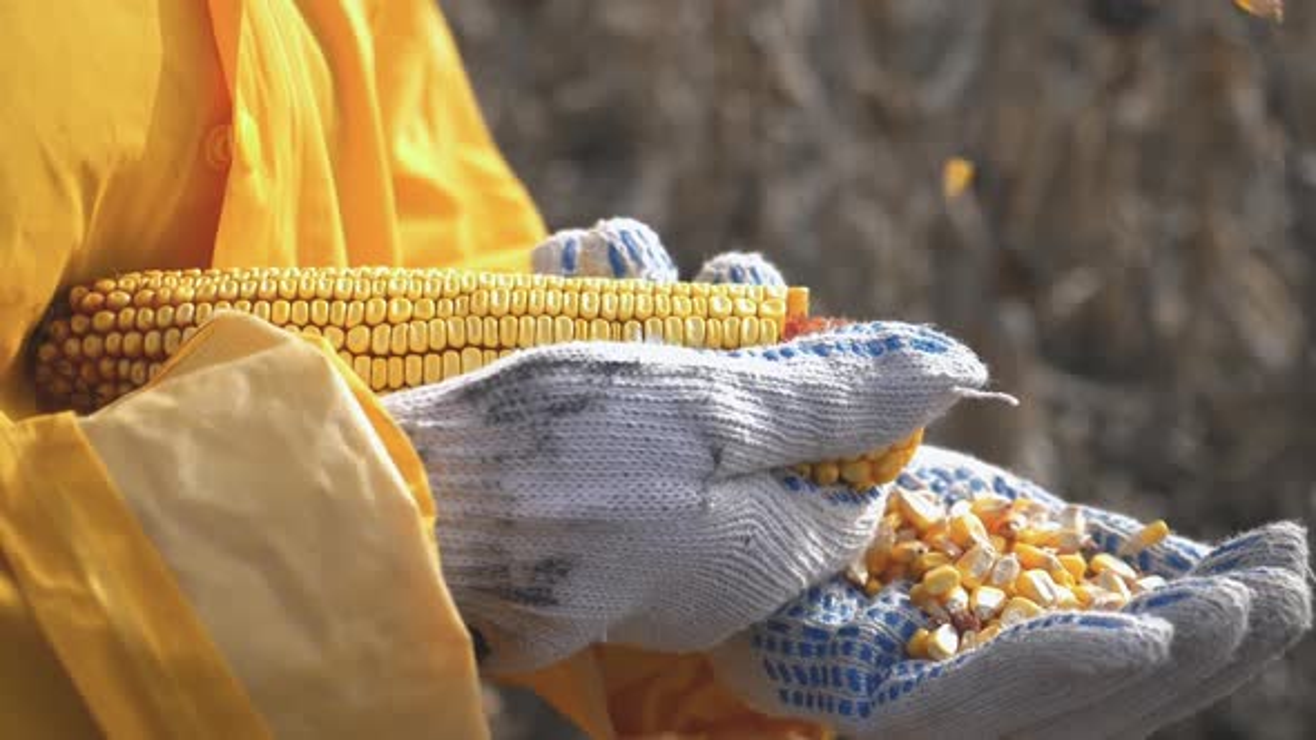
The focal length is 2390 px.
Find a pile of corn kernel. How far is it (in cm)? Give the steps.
Pixel: (995, 565)
Edge pixels: (850, 565), (1163, 580)
Size in pixels = √((1163 - 850)² + (580 - 565)²) = 313 px
True size ≈ 9.3 cm
Distance from the camera = focal length · true size / size in pixels = 2390 · 9.3 / 313 = 71.0 cm
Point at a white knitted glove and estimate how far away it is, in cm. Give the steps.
Pixel: (661, 480)
Edge pixels: (438, 538), (982, 382)
Size in pixels = √((982 - 438)² + (538 - 382)²) = 566 px
True size ≈ 15.7 cm
Distance from the camera = focal length · true size / size in pixels = 2390 · 15.7 / 566 = 66.3 cm
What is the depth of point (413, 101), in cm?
85.6
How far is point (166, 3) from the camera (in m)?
0.708
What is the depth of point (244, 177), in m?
0.711
